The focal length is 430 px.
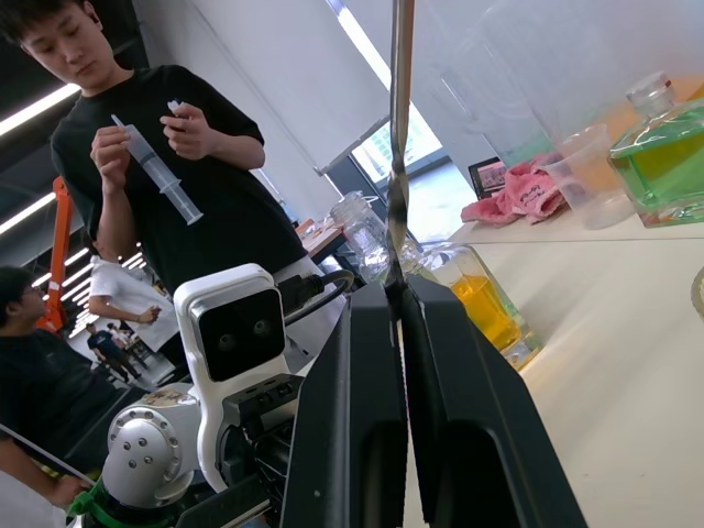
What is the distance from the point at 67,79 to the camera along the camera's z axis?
0.89m

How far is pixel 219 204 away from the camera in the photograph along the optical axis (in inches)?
36.44

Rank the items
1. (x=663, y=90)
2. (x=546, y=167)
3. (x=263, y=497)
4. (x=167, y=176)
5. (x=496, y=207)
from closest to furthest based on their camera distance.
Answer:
1. (x=263, y=497)
2. (x=663, y=90)
3. (x=546, y=167)
4. (x=496, y=207)
5. (x=167, y=176)

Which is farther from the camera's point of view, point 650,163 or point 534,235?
point 534,235

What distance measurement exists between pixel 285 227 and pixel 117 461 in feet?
2.48

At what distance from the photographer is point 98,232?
2.964 feet

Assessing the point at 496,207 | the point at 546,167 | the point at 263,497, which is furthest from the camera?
the point at 496,207

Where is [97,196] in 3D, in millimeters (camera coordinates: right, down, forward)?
(-534, -132, 901)

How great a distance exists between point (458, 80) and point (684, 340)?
46.8 centimetres

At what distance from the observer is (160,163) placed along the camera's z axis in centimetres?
87.9

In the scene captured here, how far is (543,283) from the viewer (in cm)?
44.8

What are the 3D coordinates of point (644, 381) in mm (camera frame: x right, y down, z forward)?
(185, 77, 271)

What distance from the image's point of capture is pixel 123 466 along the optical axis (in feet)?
0.86

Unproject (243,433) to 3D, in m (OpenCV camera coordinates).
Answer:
(-0.046, 0.074, 0.183)

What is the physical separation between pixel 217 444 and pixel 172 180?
31.09 inches

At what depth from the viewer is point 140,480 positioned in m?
0.26

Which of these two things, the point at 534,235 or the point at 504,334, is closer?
the point at 504,334

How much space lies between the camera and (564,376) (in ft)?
1.05

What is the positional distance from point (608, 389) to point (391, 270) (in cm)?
26.2

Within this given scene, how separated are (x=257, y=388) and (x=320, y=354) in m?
0.14

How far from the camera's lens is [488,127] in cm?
65.5

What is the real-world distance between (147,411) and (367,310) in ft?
0.79

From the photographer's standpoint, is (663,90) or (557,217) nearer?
(663,90)
